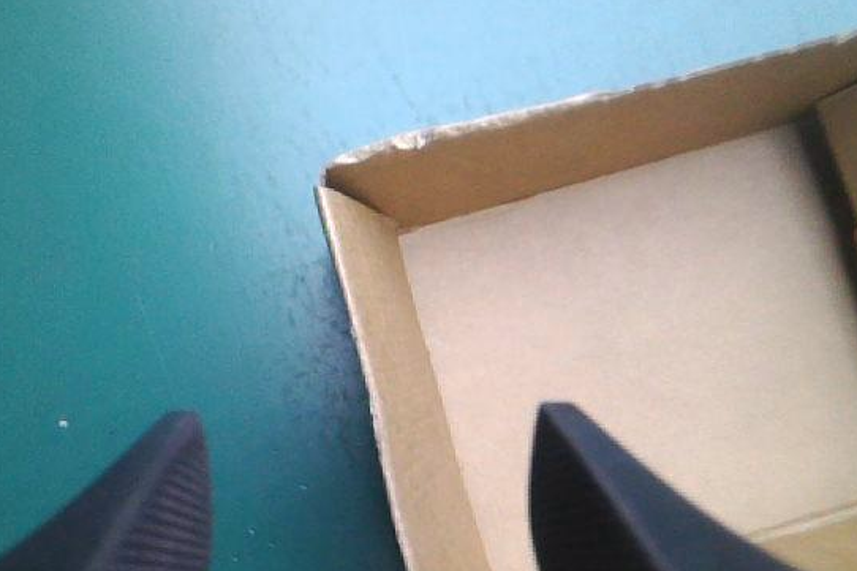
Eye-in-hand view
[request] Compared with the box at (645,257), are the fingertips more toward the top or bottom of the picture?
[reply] bottom
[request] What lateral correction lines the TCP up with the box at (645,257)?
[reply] right by 13.5 cm
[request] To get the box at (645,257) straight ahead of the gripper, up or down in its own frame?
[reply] down
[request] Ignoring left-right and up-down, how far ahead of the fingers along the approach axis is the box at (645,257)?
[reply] approximately 24.7 cm
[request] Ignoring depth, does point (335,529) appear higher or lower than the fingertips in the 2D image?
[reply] lower
